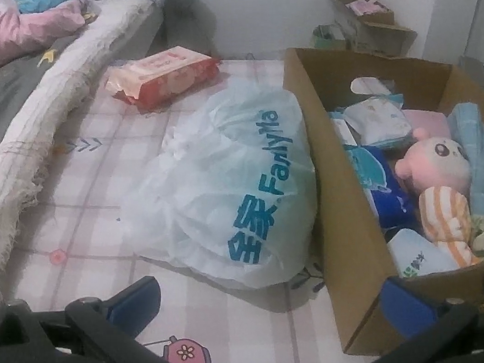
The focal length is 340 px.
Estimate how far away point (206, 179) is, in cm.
26.8
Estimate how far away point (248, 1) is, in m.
1.777
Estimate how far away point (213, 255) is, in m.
0.269
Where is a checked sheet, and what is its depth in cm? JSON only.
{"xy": [85, 172], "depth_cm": 40.9}
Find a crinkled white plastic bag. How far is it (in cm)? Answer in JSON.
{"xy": [230, 180], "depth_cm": 26.8}
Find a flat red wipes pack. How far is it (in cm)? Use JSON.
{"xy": [165, 75], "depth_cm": 52.6}
